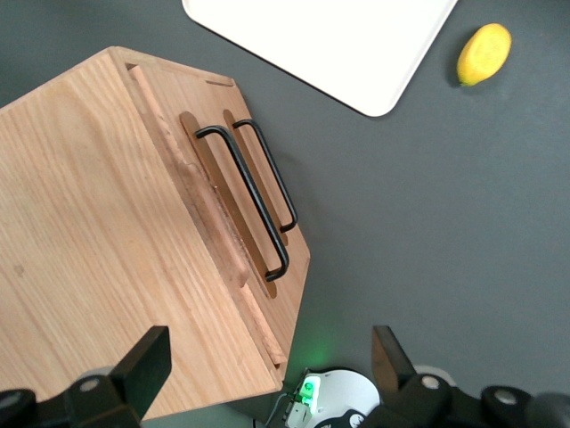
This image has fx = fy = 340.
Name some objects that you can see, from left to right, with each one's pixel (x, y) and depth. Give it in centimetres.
- wooden cabinet: [133, 199], 28.9 cm
- white tray: [363, 54], 52.8 cm
- yellow mango: [487, 51], 47.2 cm

